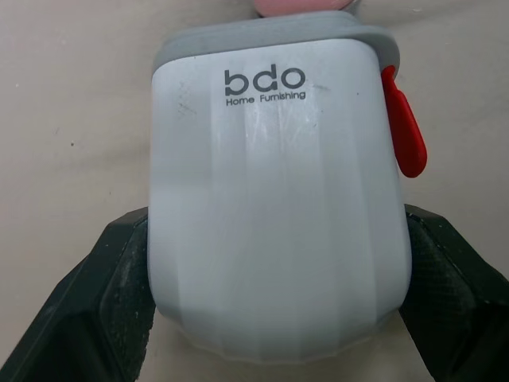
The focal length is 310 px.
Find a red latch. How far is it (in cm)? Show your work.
Pixel: (410, 151)
Edges: (383, 70), (418, 174)
Size in pixels = √((418 − 383)² + (174 − 70)²) = 110 px
Actual size ≈ 2.9 cm
Depth = focal length × actual size / size in pixels = 310 × 2.9 / 110 = 8.2 cm
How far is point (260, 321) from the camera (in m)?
0.06
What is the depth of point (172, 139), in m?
0.07
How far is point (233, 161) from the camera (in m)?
0.07
